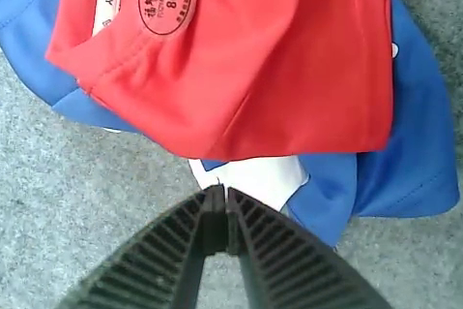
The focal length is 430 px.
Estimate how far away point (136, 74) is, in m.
0.173
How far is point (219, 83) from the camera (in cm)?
16.8
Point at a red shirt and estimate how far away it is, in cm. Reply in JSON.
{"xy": [252, 35], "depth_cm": 17.1}
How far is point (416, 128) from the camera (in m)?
0.224
